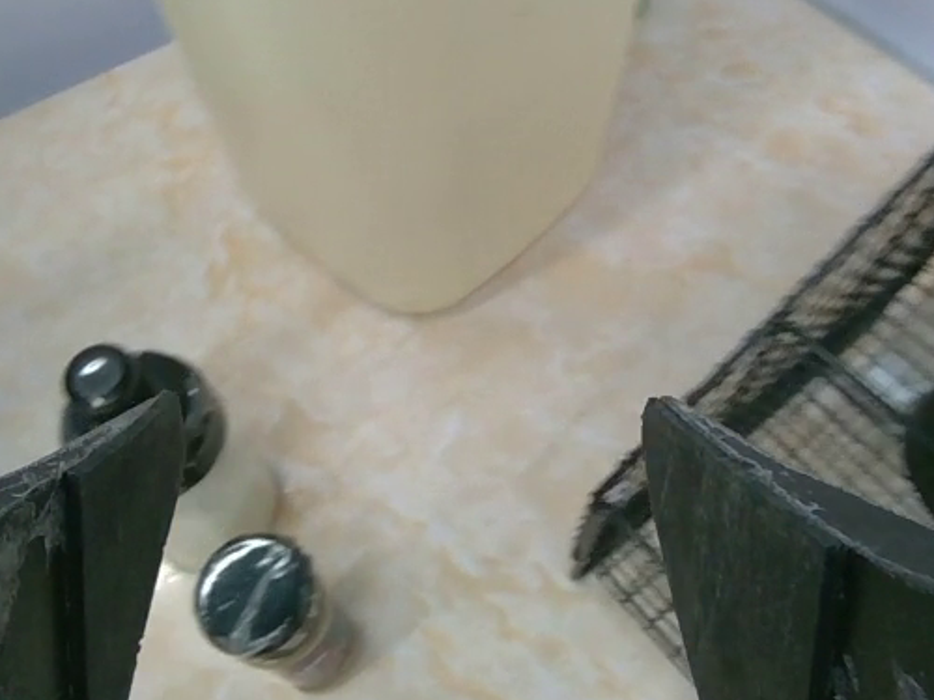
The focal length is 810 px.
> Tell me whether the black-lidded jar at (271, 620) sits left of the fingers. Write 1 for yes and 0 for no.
1
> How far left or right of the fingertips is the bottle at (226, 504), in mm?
Left: 84mm
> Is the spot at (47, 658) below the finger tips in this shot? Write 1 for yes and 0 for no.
1
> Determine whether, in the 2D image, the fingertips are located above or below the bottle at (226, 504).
Above
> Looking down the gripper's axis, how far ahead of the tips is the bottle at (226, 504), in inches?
Around 3.0in
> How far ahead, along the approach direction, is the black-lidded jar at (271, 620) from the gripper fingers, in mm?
Around 11mm
